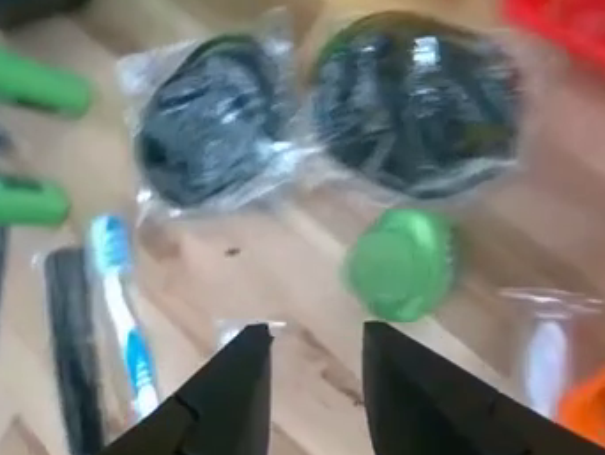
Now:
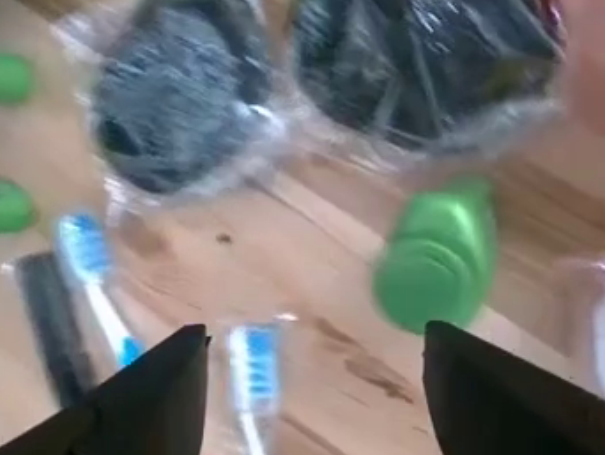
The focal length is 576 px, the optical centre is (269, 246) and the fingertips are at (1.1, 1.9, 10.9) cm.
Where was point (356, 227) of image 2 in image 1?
[344, 253]
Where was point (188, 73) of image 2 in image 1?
[224, 110]
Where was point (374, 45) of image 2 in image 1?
[374, 104]
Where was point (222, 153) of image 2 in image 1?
[241, 178]
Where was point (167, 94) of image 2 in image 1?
[203, 125]
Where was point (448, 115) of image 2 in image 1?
[427, 166]
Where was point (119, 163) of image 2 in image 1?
[153, 177]
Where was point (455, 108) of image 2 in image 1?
[433, 161]
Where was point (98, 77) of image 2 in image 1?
[148, 104]
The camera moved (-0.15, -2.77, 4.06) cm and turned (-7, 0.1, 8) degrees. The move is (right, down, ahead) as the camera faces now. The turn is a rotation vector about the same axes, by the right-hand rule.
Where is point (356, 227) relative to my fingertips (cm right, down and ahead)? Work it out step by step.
Same point in image 1: (344, 253)
Lens distortion: small
Without the rotation = (344, 253) rotated by (7, -0.1, -8) degrees = (339, 172)
Shift in y = 172 - 227 = -55 px
Pixels from centre = 172 - 246 = -74 px
Depth = (focal length * move down - pixels from centre * move ahead) / shift = (576 * (-2.77) - (-74) * 4.06) / (-55) = (-1595.52 - (-300.44)) / (-55) = -1295.08 / (-55) = 23.5 cm
Right of the camera = (x - centre x) * depth / focal length = (356 - 269) * 23.5 / 576 = 3.5 cm
Down from the camera = (y - centre y) * depth / focal length = (227 - 246) * 23.5 / 576 = -0.8 cm
From the fingertips = (right, down, depth) - fingertips = (3.5, -0.8, 23.5) - (1.1, 1.9, 10.9) = (2.4, -2.7, 12.6) cm
Between the fingers? no
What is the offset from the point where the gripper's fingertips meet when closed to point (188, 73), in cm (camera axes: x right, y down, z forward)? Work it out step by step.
Same point in image 1: (224, 110)
Lens distortion: small
Without the rotation = (224, 110) rotated by (7, -0.1, -8) degrees = (197, 41)
Shift in y = 41 - 73 = -32 px
Pixels from centre = 41 - 246 = -205 px
Depth = (focal length * move down - pixels from centre * move ahead) / shift = (576 * (-2.77) - (-205) * 4.06) / (-32) = (-1595.52 - (-832.3)) / (-32) = -763.22 / (-32) = 23.9 cm
Right of the camera = (x - centre x) * depth / focal length = (188 - 269) * 23.9 / 576 = -3.4 cm
Down from the camera = (y - centre y) * depth / focal length = (73 - 246) * 23.9 / 576 = -7.2 cm
From the fingertips = (right, down, depth) - fingertips = (-3.4, -7.2, 23.9) - (1.1, 1.9, 10.9) = (-4.5, -9.1, 13.0) cm
Between the fingers? no
